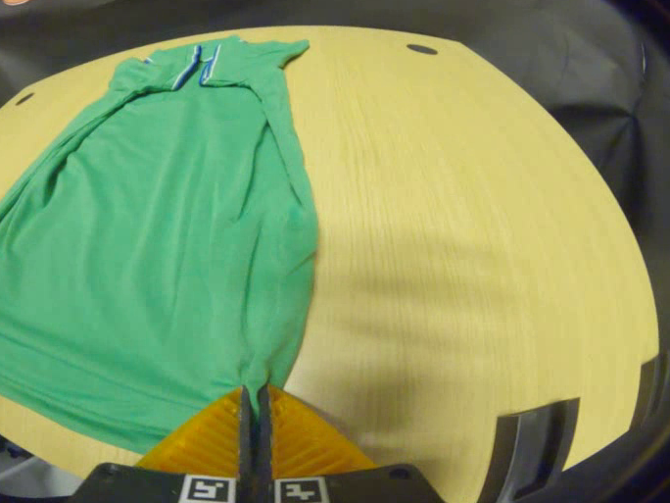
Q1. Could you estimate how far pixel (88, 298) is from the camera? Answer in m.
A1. about 0.141 m

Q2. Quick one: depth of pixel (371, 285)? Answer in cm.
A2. about 16.7 cm

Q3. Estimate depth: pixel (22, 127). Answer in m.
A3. about 0.269 m

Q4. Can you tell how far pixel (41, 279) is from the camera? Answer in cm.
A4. about 14.1 cm

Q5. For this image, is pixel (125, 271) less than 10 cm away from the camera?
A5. no

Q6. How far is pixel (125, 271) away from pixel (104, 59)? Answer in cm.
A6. about 68.9 cm

